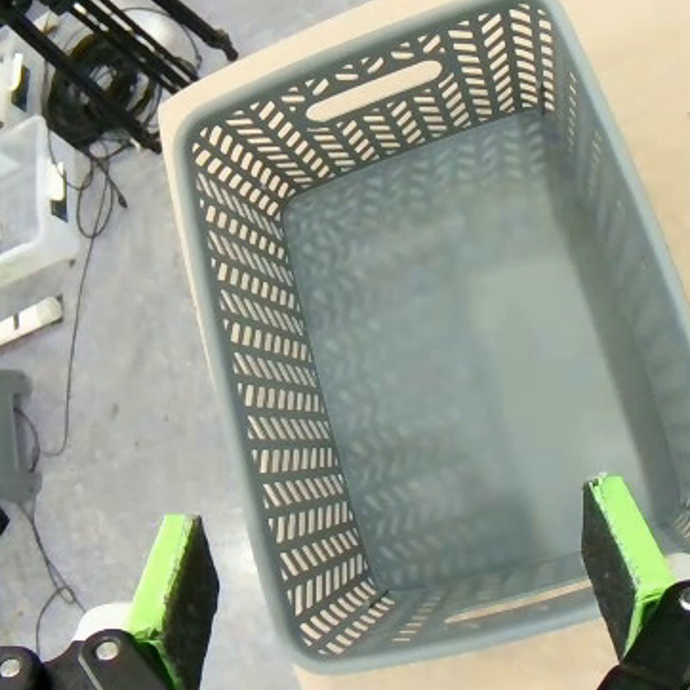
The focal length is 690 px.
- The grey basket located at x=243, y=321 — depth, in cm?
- about 37.3 cm
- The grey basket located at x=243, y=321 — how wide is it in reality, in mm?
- about 219 mm
